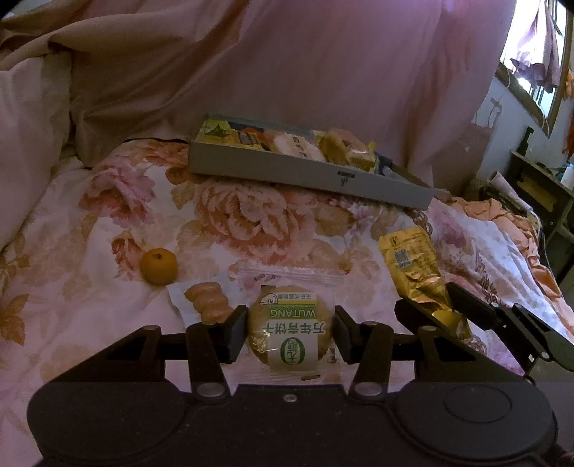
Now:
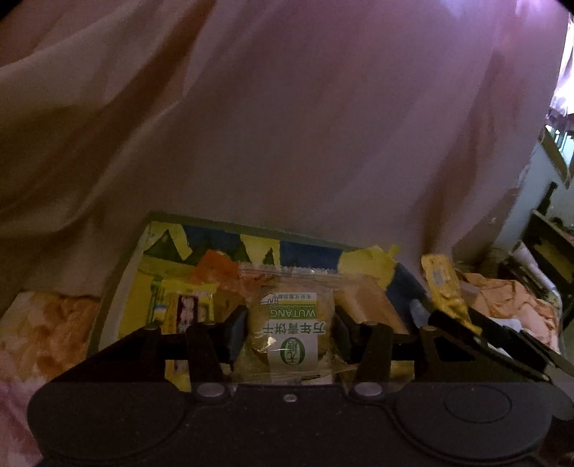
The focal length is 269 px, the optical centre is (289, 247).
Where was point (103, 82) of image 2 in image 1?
[195, 32]
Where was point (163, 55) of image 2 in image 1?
[222, 23]
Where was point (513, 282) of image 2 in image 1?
[490, 200]
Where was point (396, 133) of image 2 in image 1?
[365, 69]
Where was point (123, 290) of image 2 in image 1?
[200, 137]
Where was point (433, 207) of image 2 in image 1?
[407, 130]
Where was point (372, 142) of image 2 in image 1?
[349, 75]
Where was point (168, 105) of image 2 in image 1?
[229, 46]
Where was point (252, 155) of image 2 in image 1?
[270, 84]
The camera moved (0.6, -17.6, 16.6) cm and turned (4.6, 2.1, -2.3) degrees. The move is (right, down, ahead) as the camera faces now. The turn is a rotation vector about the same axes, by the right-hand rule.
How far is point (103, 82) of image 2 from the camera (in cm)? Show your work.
In image 1: (195, 32)
Lens distortion: too large to triangulate
Depth ≈ 14.2 cm
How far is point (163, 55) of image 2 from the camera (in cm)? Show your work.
In image 1: (222, 23)
Lens distortion: too large to triangulate
Depth ≈ 17.6 cm
